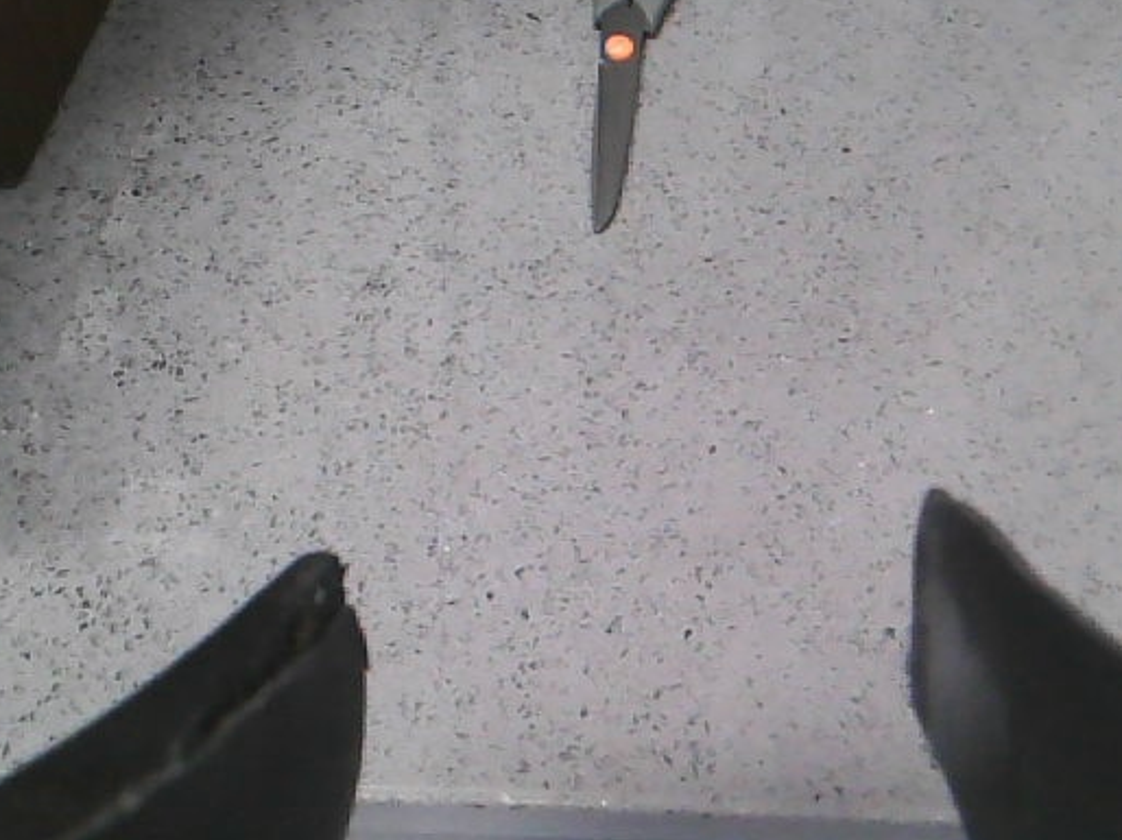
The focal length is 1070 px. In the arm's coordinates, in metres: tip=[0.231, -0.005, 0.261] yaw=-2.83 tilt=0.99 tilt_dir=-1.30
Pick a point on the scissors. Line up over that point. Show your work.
Scissors: at (636, 5)
Going straight down, the gripper lands: below the image
Error right in the image ≈ 0.011 m
Error up in the image ≈ 0.289 m
Image right, in the arm's axes = (cos(yaw), sin(yaw)) = (cos(-2.83), sin(-2.83)) = (-0.952, -0.307)
Image up, in the arm's axes = (-sin(yaw), cos(yaw)) = (0.307, -0.952)
Move = error right * image right + error up * image up = 0.011 * (-0.952, -0.307) + 0.289 * (0.307, -0.952) = (0.078, -0.279) m
Goal = tip + move = (0.231, -0.005) + (0.078, -0.279) = (0.309, -0.284) m
Distance to move = sqrt(0.078^2 + (-0.279)^2) = 0.290 m
Already lined up (within 0.02 m)? 0.290 >= 0.02, so no
